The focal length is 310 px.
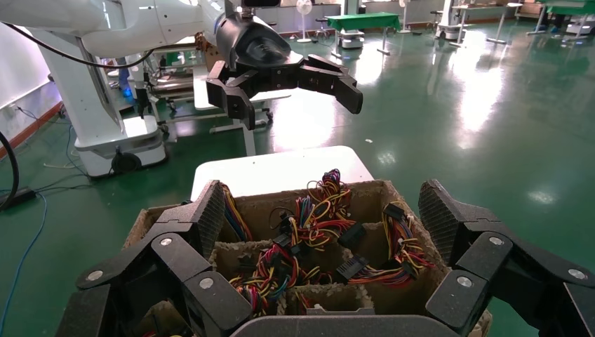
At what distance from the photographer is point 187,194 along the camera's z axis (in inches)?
87.31

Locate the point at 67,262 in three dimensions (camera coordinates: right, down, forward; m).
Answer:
(-1.336, 0.525, 1.734)

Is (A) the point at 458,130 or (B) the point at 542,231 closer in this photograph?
(B) the point at 542,231

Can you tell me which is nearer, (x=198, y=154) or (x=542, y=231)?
(x=542, y=231)

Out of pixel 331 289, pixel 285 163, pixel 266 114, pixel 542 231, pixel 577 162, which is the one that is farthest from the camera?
pixel 266 114

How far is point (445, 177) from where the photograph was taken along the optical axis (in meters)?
2.289

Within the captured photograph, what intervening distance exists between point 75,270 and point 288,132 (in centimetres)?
196.1

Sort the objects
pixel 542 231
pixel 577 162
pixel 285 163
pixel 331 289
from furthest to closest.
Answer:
1. pixel 577 162
2. pixel 542 231
3. pixel 285 163
4. pixel 331 289

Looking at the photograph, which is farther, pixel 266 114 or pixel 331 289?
pixel 266 114

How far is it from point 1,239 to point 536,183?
361.6 cm

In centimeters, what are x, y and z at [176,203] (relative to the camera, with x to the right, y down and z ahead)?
(-86.9, 22.4, 214.0)

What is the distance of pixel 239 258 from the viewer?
0.432 m

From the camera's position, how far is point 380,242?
45.2 cm

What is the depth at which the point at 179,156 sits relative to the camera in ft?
8.741

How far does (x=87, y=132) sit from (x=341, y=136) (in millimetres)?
2068

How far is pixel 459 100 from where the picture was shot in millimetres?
3507

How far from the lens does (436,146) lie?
2.685 m

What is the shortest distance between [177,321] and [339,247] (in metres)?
0.221

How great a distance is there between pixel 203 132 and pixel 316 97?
1439 mm

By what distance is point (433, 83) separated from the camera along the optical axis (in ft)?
13.182

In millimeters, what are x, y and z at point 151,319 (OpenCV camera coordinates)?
(-166, 165, 338)

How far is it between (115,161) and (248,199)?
2.286m

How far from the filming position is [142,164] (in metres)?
2.483
